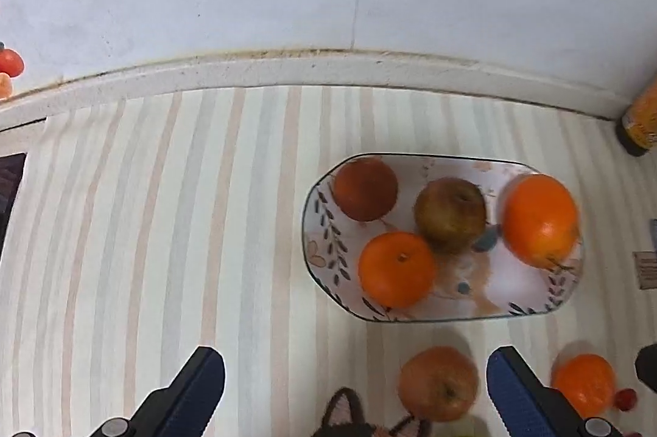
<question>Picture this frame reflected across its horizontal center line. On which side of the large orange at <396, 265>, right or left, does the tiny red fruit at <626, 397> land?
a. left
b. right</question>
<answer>b</answer>
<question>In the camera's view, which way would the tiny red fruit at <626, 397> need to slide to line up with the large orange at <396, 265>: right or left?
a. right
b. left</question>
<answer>b</answer>
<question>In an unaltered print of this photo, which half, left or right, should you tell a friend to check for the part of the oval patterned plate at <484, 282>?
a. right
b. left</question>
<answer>a</answer>
